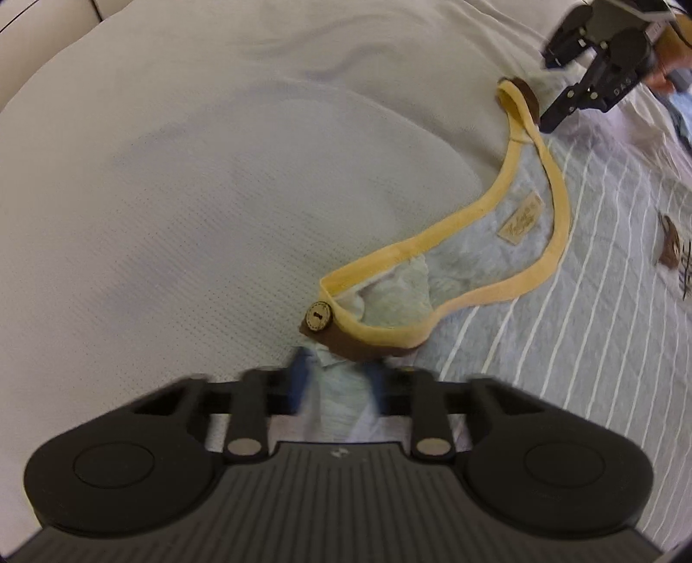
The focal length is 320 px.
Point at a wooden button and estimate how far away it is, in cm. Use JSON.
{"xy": [318, 315], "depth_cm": 15.3}
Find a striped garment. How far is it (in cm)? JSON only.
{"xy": [562, 303], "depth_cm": 16.4}
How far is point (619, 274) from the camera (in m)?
0.17
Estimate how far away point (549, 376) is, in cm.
14.9
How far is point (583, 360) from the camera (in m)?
0.15
